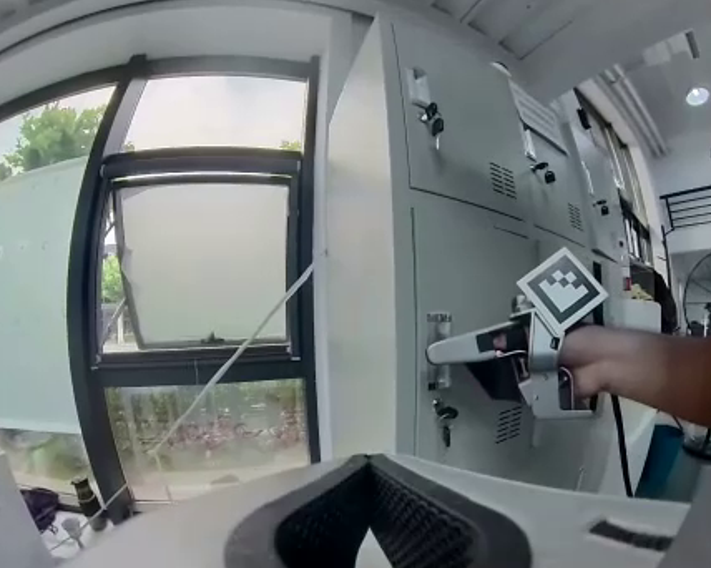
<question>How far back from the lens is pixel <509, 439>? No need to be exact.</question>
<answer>36 cm</answer>
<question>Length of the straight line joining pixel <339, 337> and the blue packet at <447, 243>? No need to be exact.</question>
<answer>not in this picture</answer>
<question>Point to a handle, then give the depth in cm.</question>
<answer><439, 332>, 33 cm</answer>
